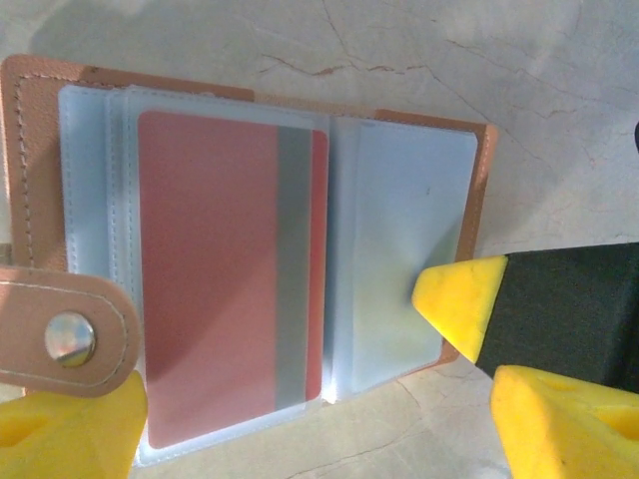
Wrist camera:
[request] How far into the scene is the card holder at pixel 30,151, counting from the camera (centimeters)?
[reply] Depth: 8.6 cm.
[request] How far into the scene is the red credit card at pixel 215,270, counting from the camera (centimeters)?
[reply] Depth: 10.2 cm.
[request] How far into the scene is the surface at 251,351, counting from the camera (centimeters)?
[reply] Depth: 11.1 cm.
[request] How far into the scene is the surface at 552,411, counting from the camera (centimeters)?
[reply] Depth: 7.1 cm.
[request] How far into the scene is the surface at 258,411, counting from the camera (centimeters)?
[reply] Depth: 11.5 cm.
